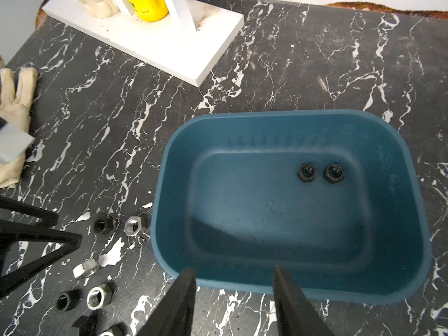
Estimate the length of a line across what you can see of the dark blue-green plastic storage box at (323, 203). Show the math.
Real size ≈ 24.6 cm
Edges: (156, 189), (424, 212)
Size in pixels = √((424 − 156)² + (212 − 189)²) = 269 px
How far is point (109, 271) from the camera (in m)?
0.247
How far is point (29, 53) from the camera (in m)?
0.422
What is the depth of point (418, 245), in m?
0.154
